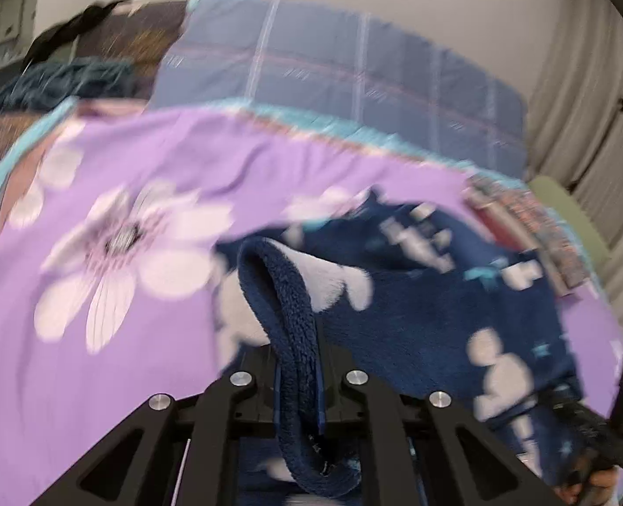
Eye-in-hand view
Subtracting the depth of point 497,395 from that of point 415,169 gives 46.9 centimeters.
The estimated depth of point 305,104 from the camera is 65.3 centimeters.
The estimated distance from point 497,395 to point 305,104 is 73.3 centimeters.
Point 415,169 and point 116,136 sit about 64.2 centimeters from each other.
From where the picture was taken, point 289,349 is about 9.2 centimeters away.
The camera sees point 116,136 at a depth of 32.1 centimeters.
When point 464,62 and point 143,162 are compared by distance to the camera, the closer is point 143,162.
